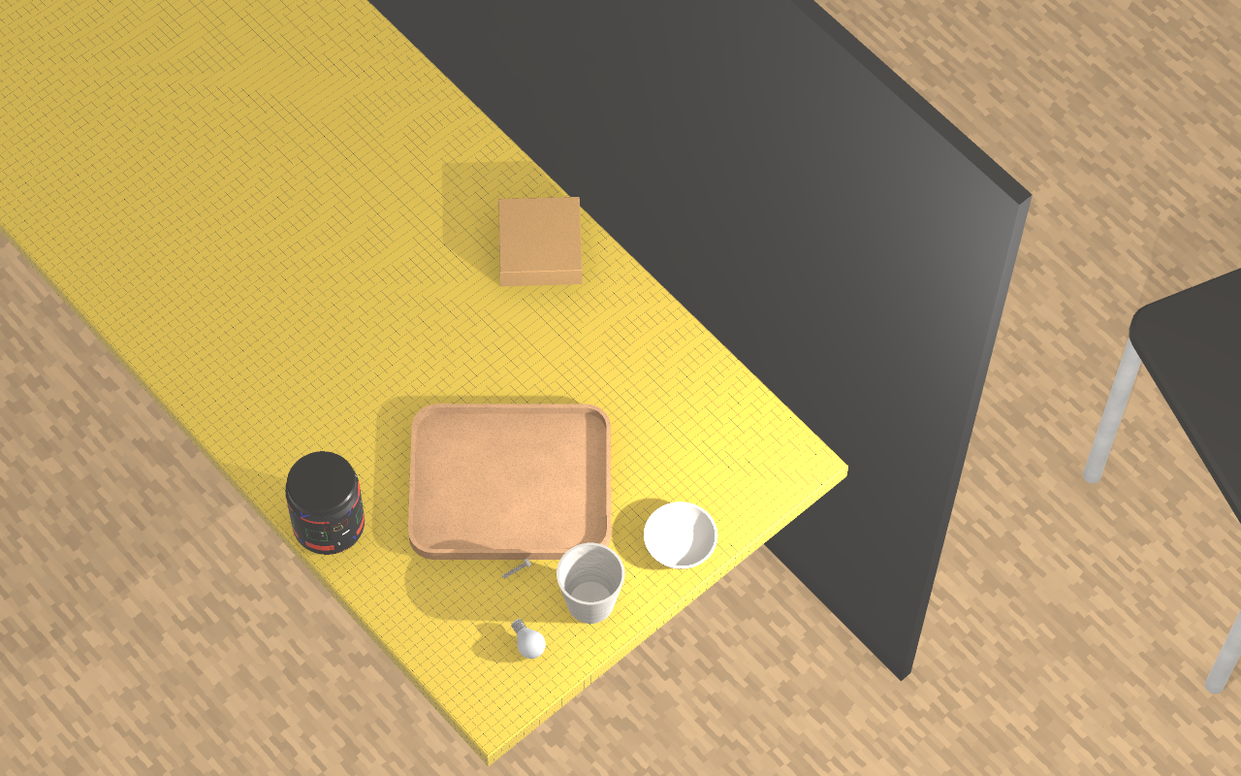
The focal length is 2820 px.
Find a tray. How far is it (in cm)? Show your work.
Pixel: (509, 480)
Opposite edges: (410, 481), (610, 481)
Apparent span = 610 − 410 = 200 px
Actual span ≈ 23.1 cm
Depth = focal length × actual span / apparent span = 2820 × 23.1 / 200 = 325.7 cm
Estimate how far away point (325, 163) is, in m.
3.49
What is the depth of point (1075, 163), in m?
4.62
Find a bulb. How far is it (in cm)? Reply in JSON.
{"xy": [528, 640], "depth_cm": 314.6}
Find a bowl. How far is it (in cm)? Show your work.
Pixel: (681, 534)
Opposite edges: (656, 510), (705, 559)
Apparent span = √((705 − 656)² + (559 − 510)²) = 69 px
Actual span ≈ 8.0 cm
Depth = focal length × actual span / apparent span = 2820 × 8.0 / 69 = 327.0 cm
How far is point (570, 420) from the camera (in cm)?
331.3
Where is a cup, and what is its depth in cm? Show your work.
Pixel: (590, 581)
Opposite edges: (590, 543), (590, 623)
Apparent span = 623 − 543 = 80 px
Actual span ≈ 8.9 cm
Depth = focal length × actual span / apparent span = 2820 × 8.9 / 80 = 313.7 cm
